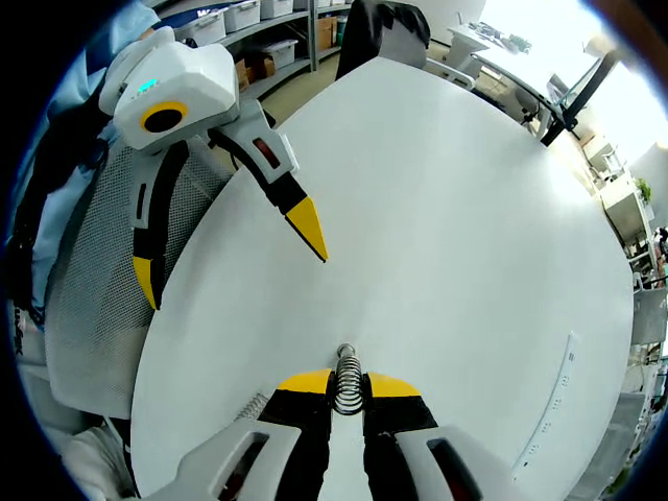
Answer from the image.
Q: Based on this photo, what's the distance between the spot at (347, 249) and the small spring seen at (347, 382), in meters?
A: 0.150 m
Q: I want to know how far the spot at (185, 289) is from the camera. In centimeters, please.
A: Maybe 21.1 cm.
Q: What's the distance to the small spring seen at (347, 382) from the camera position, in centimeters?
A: Looks like 10.0 cm.
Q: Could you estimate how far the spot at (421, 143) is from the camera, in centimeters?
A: It's roughly 27.5 cm from the lens.
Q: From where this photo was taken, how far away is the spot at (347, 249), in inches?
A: Somewhere near 9.0 in.
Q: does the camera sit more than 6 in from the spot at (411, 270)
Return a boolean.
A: True
